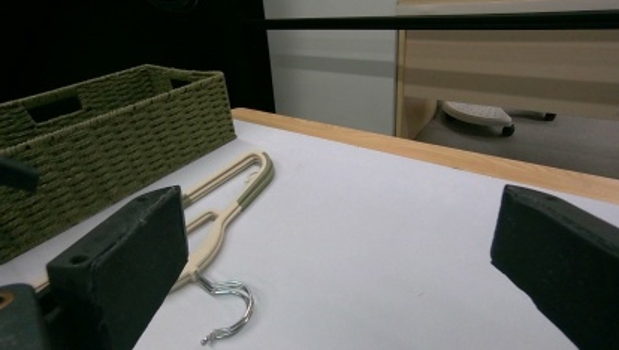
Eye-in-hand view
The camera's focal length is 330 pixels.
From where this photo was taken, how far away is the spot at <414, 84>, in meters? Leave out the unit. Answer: 1.499
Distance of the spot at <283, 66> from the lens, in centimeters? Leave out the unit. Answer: 184.3
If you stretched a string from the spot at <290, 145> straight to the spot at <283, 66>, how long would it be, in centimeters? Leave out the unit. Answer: 141.0
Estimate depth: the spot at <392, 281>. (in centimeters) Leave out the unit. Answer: 29.7
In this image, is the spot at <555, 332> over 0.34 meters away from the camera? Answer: No
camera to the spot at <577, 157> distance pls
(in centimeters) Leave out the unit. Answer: 150.2
